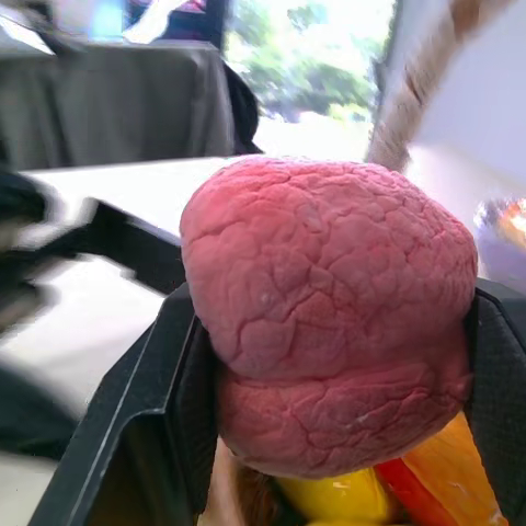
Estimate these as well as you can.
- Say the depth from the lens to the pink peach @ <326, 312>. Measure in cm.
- Around 6.8 cm.
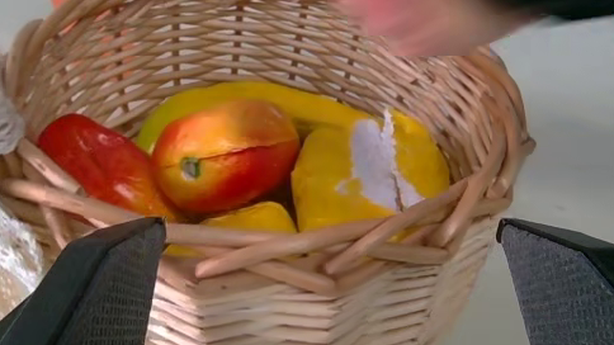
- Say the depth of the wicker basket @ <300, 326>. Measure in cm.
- Around 14.0 cm.
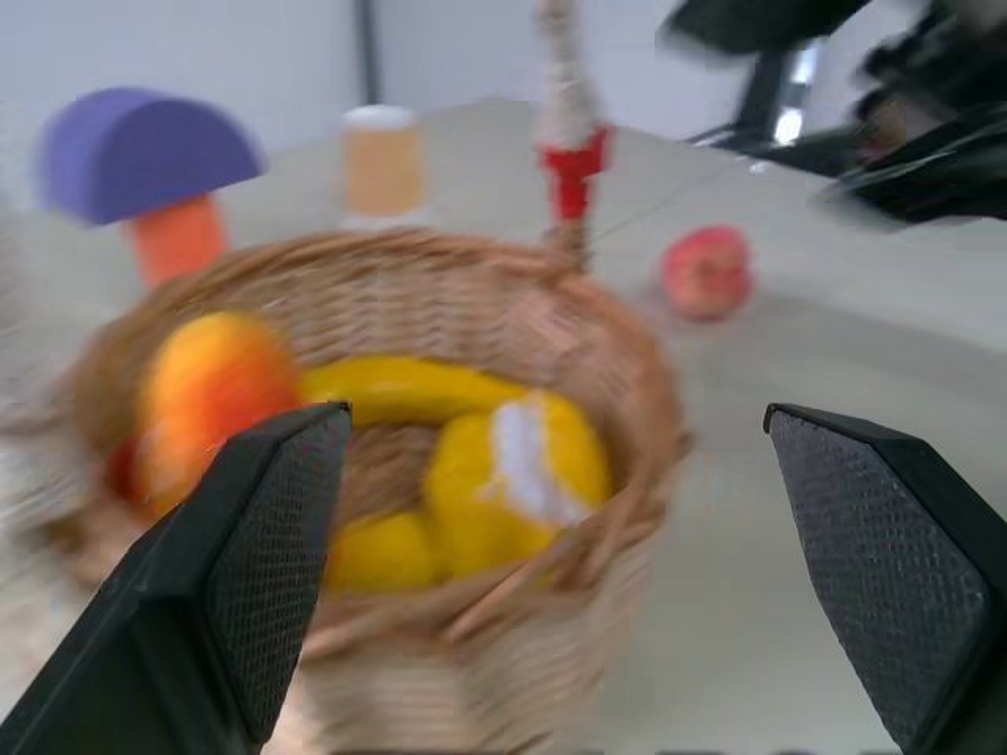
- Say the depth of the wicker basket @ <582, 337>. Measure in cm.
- Around 25.4 cm.
